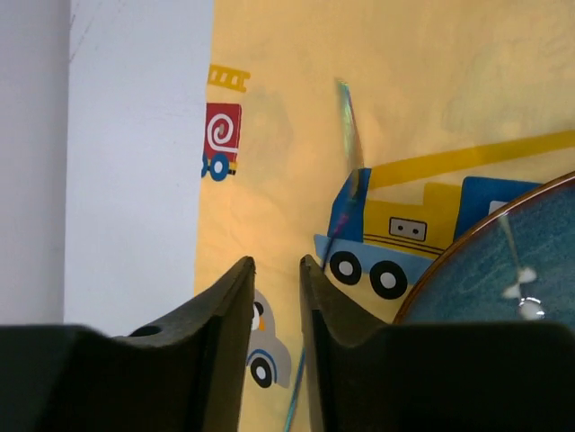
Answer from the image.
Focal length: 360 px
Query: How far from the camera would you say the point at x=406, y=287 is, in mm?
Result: It's roughly 162 millimeters from the lens.
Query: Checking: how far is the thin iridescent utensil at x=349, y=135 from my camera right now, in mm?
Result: It's about 175 millimeters away.
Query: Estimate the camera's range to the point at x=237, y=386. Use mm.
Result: I'd estimate 107 millimeters.
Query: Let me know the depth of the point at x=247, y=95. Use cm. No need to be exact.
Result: Roughly 22 centimeters from the viewpoint.
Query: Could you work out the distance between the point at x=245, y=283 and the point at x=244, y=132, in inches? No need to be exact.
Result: Around 5 inches.
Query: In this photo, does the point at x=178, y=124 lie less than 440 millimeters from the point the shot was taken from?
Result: yes
